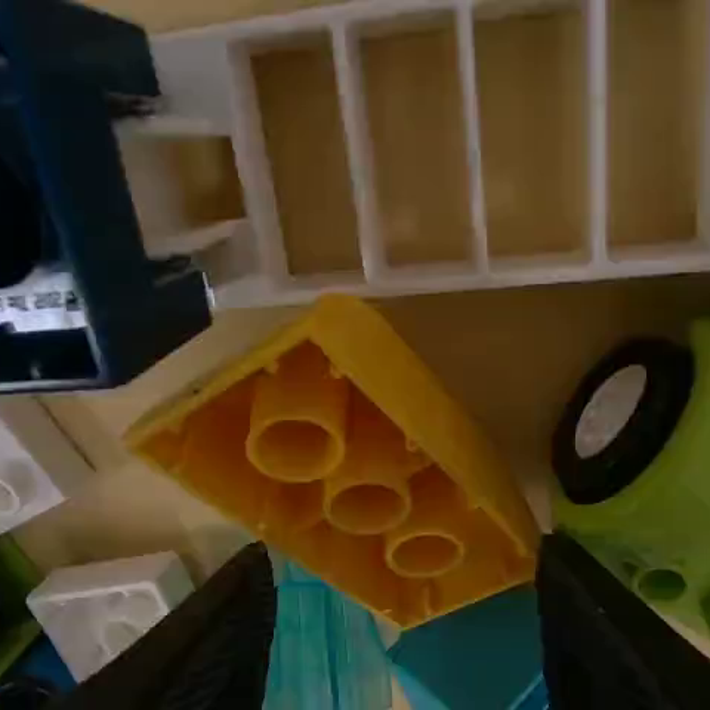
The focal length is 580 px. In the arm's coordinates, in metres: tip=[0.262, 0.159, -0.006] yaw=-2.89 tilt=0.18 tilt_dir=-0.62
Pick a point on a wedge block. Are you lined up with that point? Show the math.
Wedge block: pixel (428, 408)
Spot straight below the gripper: (407, 570)
Offset right in the picture ≈ 0.003 m
Offset up in the picture ≈ 0.029 m
Picture right, in the arm's axes = (cos(yaw), sin(yaw)) = (cos(-2.89), sin(-2.89)) = (-0.969, -0.249)
Picture up, in the arm's axes = (-sin(yaw), cos(yaw)) = (0.249, -0.969)
Move = offset right * picture right + offset up * picture up = 0.003 * (-0.969, -0.249) + 0.029 * (0.249, -0.969) = (0.004, -0.029) m
Goal = tip + move = (0.262, 0.159) + (0.004, -0.029) = (0.266, 0.130) m
Length of the move = sqrt(0.004^2 + (-0.029)^2) = 0.029 m
Lined up (within 0.02 m)? 0.029 >= 0.02, so no
